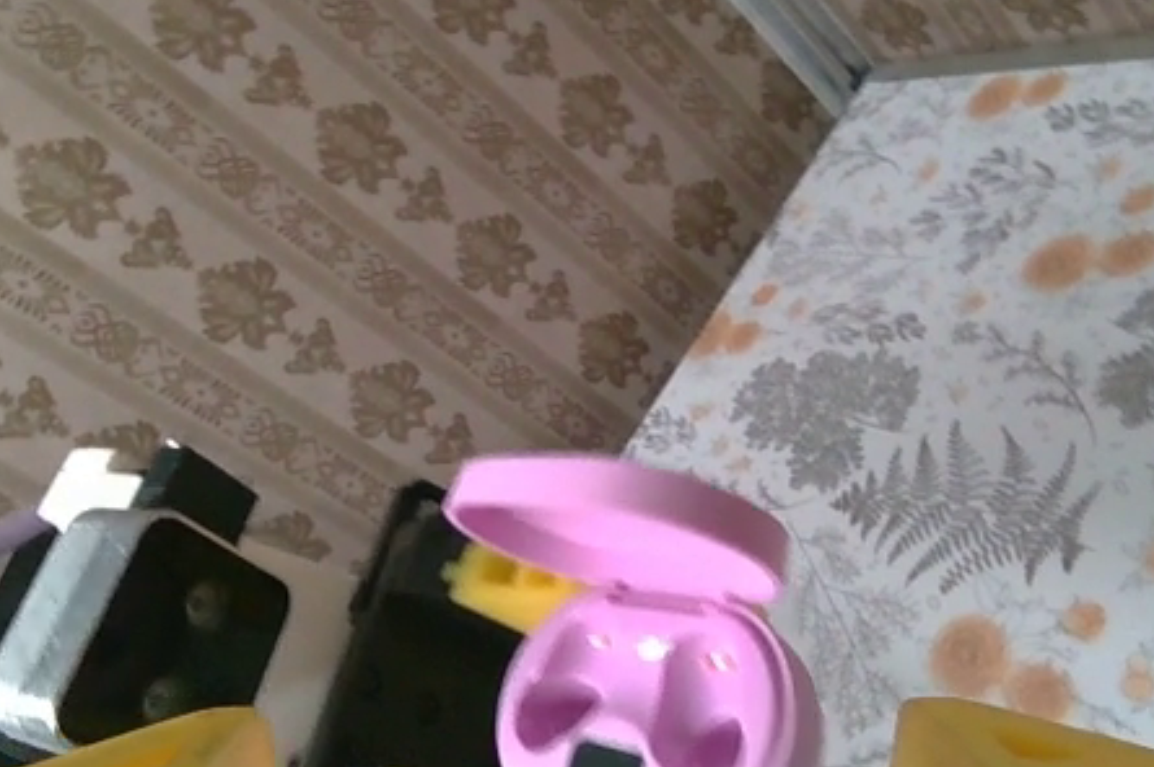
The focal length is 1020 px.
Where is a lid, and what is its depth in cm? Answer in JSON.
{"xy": [696, 545], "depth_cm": 15.3}
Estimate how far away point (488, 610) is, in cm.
20.2
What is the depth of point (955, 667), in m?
0.491
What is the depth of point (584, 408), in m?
0.868
